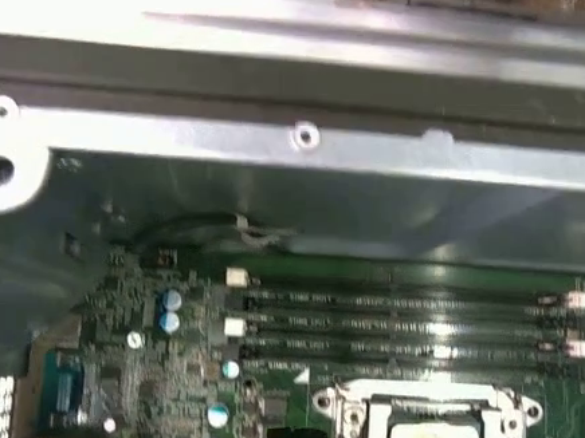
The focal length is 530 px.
Operator: How far are the silver cpu cover at pixel (353, 411) and the metal wall at pixel (303, 138) from each other?
Robot: 16.3cm.
Operator: Pixel (254, 430) is less than 10cm from camera, true? Yes or no?
Robot: No.
Operator: Who's closer to the camera, the silver cpu cover at pixel (353, 411) or the metal wall at pixel (303, 138)?
Robot: The metal wall.
Operator: Need depth of pixel (216, 306) from the camera.
Robot: 22.8cm.
Operator: At what distance from the camera does pixel (299, 6) appear?
Robot: 29.1cm.
Operator: Q: distance between pixel (299, 6) and pixel (552, 153)?
Robot: 22.4cm.
Operator: Let me check the distance from pixel (289, 371) to pixel (467, 312).
Robot: 8.4cm.
Operator: Need the closer of pixel (467, 312) and pixel (552, 153) to the camera.
Robot: Pixel (552, 153).
